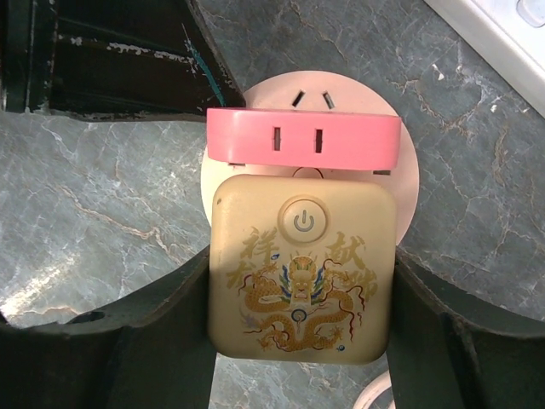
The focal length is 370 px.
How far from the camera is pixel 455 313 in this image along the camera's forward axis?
0.07m

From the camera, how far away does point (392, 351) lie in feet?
0.38

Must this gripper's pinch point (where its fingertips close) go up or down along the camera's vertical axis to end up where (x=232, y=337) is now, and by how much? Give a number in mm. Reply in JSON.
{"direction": "down", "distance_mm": 22}

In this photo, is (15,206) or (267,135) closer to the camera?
(267,135)

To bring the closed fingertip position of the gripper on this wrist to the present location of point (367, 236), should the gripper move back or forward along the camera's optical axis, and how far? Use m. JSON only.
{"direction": "back", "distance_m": 0.043}

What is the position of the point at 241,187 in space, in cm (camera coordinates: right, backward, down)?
(-0.9, -11.1, -0.5)

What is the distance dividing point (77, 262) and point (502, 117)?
250mm

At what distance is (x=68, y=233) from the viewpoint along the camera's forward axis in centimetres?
22.5

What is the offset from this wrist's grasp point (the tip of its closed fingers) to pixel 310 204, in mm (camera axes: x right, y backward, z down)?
(-1, 42, -17)

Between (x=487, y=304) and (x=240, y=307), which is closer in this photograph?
(x=487, y=304)

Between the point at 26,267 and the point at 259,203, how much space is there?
7.51 inches

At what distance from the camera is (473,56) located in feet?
0.58

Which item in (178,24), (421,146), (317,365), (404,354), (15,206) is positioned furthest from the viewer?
(15,206)

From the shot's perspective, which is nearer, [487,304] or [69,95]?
[487,304]

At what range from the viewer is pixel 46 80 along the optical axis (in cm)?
10.6

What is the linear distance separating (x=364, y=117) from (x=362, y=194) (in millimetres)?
23

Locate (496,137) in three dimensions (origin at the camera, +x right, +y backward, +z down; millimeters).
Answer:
(116, -179, -35)

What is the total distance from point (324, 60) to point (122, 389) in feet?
0.57

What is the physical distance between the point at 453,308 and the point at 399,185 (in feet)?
0.35

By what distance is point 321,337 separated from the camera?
0.11m

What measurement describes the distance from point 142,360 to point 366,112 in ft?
0.43

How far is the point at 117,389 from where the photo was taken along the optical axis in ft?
0.21

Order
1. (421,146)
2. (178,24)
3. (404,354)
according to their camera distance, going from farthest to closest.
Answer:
(421,146)
(178,24)
(404,354)

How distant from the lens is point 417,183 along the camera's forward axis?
0.18m

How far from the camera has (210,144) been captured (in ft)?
0.39

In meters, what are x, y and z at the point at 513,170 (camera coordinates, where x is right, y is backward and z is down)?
(0.125, -0.179, -0.017)

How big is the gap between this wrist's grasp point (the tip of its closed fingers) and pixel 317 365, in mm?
95
